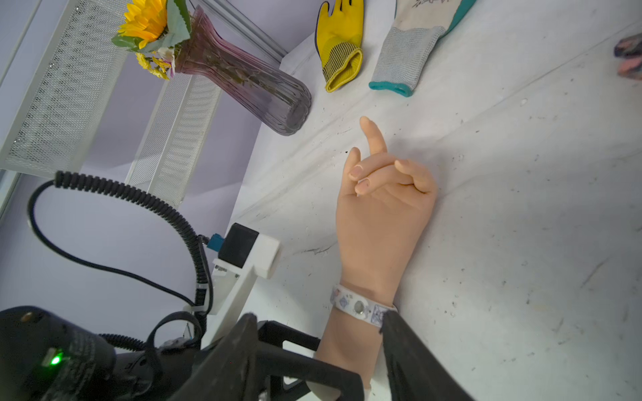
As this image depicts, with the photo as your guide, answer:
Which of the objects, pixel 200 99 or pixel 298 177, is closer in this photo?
pixel 298 177

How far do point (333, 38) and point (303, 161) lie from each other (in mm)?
196

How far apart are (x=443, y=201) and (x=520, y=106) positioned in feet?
0.281

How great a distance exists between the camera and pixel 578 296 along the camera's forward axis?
125 mm

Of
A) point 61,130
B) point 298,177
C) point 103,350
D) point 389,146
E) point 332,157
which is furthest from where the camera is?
point 61,130

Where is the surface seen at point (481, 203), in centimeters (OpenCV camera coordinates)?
(12.7, 0.6, 17.4)

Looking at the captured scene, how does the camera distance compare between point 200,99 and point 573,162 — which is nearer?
point 573,162

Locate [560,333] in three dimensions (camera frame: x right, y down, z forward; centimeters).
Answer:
(13.7, 7.2, 12.6)

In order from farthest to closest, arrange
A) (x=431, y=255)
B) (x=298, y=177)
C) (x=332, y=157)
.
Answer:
(x=298, y=177), (x=332, y=157), (x=431, y=255)

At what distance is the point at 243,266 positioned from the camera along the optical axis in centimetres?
17.9

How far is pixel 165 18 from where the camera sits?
0.888ft

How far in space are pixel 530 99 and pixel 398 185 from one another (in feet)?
0.364

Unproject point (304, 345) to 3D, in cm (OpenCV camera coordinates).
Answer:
(-1.2, 13.0, 20.9)

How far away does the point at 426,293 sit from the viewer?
0.606 feet

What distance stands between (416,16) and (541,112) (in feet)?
0.590

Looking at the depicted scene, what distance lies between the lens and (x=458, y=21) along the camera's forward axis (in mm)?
235

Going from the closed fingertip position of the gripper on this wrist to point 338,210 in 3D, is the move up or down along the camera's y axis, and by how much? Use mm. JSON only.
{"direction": "up", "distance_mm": 37}

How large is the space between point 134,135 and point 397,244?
1.945ft

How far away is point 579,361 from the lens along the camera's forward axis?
0.119 meters

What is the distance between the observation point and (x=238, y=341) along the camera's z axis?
0.076 meters

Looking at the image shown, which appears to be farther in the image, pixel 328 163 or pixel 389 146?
pixel 328 163

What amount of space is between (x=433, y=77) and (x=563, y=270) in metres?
0.194

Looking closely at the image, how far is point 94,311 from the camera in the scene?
1.659ft

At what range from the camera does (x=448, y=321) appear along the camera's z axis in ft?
0.551

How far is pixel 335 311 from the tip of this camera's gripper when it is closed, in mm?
102

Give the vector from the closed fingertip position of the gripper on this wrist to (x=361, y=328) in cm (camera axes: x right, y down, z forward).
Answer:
(3.4, 4.6, 8.1)

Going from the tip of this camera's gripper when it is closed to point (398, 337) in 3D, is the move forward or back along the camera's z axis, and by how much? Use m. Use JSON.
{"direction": "back", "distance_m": 0.017}
